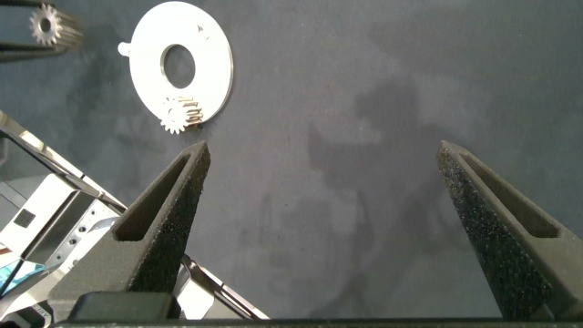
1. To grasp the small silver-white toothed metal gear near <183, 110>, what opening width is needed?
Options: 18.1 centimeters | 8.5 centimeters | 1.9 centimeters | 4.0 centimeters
4.0 centimeters
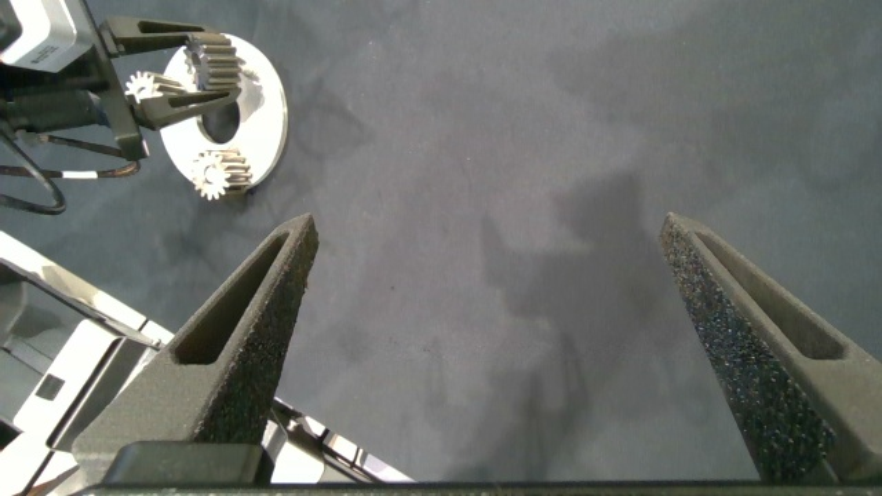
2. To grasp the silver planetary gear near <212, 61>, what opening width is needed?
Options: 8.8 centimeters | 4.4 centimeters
4.4 centimeters
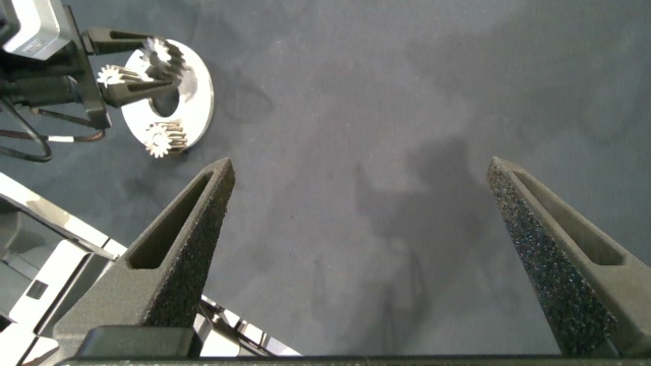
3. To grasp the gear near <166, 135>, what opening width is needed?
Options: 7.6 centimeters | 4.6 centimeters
4.6 centimeters
